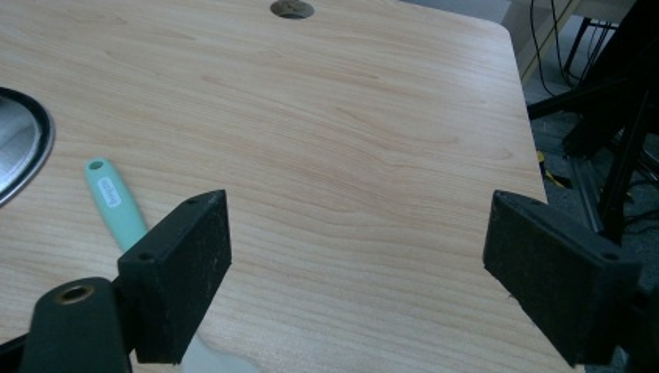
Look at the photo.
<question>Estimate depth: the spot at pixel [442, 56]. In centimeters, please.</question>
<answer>34.4 cm</answer>
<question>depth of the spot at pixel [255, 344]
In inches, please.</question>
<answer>6.1 in</answer>
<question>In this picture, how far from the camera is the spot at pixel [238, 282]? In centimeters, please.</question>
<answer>17.4 cm</answer>
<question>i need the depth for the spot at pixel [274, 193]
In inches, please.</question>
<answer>8.4 in</answer>
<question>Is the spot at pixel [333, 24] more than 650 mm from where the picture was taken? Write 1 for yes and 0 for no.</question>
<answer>0</answer>
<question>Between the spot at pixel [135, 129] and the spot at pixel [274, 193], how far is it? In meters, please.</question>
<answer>0.113 m</answer>
